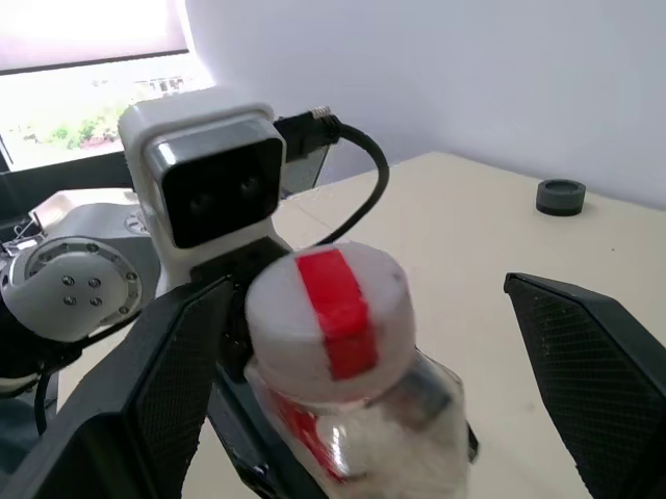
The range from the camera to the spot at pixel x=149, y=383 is 6.2 centimetres.
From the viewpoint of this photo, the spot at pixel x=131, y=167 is 13.3 centimetres away.
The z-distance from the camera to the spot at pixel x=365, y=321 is 8.8 centimetres.
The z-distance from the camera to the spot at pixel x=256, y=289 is 11.1 centimetres.
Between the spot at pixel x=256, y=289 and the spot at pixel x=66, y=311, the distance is 17.4 centimetres.
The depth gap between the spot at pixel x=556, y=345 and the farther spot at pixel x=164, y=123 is 4.4 centimetres.
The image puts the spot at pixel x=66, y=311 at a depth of 22.7 centimetres.
